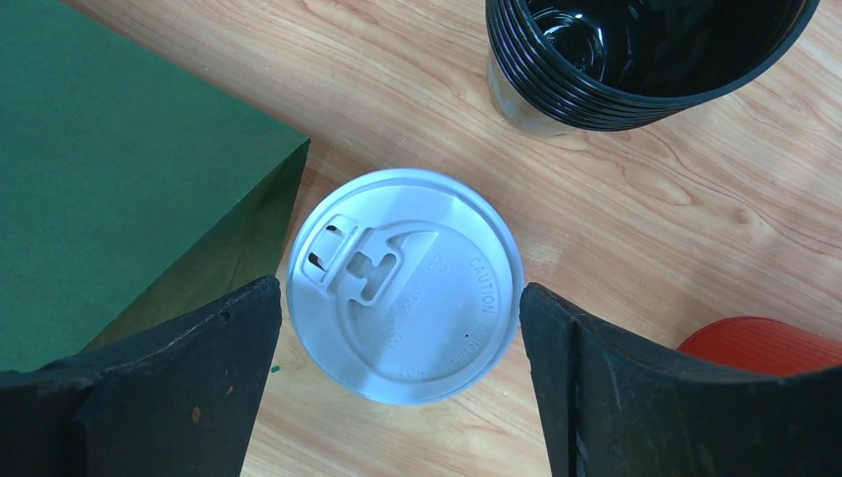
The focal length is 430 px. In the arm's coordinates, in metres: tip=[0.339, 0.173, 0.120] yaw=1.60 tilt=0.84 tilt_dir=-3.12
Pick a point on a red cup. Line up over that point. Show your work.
Red cup: at (753, 343)
Where the gripper would land: (399, 287)
Error right in the picture ≈ 0.180 m
Error up in the picture ≈ -0.042 m
Picture right, in the arm's axes = (cos(yaw), sin(yaw)) = (cos(1.60), sin(1.60)) = (-0.029, 1.000)
Picture up, in the arm's axes = (-sin(yaw), cos(yaw)) = (-1.000, -0.029)
Move = error right · picture right + error up · picture up = 0.180 · (-0.029, 1.000) + (-0.042) · (-1.000, -0.029) = (0.037, 0.181) m
Goal = tip + move = (0.339, 0.173) + (0.037, 0.181) = (0.376, 0.354) m
Length of the move = √(0.037² + 0.181²) = 0.185 m
Lined up before the move (within 0.02 m)? 0.185 ≥ 0.02, so no
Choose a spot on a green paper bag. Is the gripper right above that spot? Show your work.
Green paper bag: at (150, 169)
Where the gripper would land: (399, 287)
Error right in the picture ≈ -0.085 m
Error up in the picture ≈ 0.041 m
Picture right, in the arm's axes = (cos(yaw), sin(yaw)) = (cos(1.60), sin(1.60)) = (-0.029, 1.000)
Picture up, in the arm's axes = (-sin(yaw), cos(yaw)) = (-1.000, -0.029)
Move = error right · picture right + error up · picture up = -0.085 · (-0.029, 1.000) + 0.041 · (-1.000, -0.029) = (-0.039, -0.086) m
Goal = tip + move = (0.339, 0.173) + (-0.039, -0.086) = (0.300, 0.087) m
Length of the move = √((-0.039)² + (-0.086)²) = 0.094 m
Lined up (within 0.02 m)? 0.094 ≥ 0.02, so no
